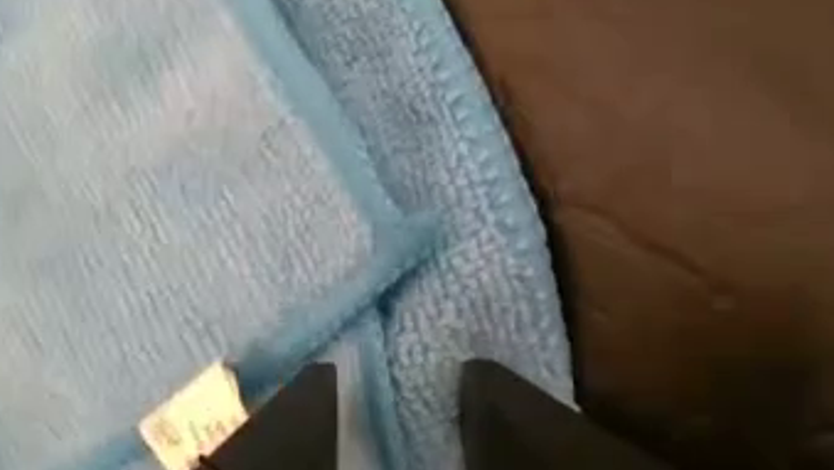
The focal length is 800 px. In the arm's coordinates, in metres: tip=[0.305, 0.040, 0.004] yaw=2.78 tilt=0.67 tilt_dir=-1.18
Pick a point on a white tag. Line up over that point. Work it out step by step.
White tag: pixel (190, 422)
Where the gripper would land: (424, 389)
Error right in the image ~ -0.041 m
Error up in the image ~ -0.006 m
Image right, in the arm's axes = (cos(yaw), sin(yaw)) = (cos(2.78), sin(2.78)) = (-0.935, 0.354)
Image up, in the arm's axes = (-sin(yaw), cos(yaw)) = (-0.354, -0.935)
Move = error right * image right + error up * image up = -0.041 * (-0.935, 0.354) + (-0.006) * (-0.354, -0.935) = (0.040, -0.009) m
Target = tip + move = (0.305, 0.040) + (0.040, -0.009) = (0.345, 0.031) m
Distance to move = sqrt(0.040**2 + (-0.009)**2) = 0.041 m
Already lined up (within 0.02 m)? 0.041 >= 0.02, so no
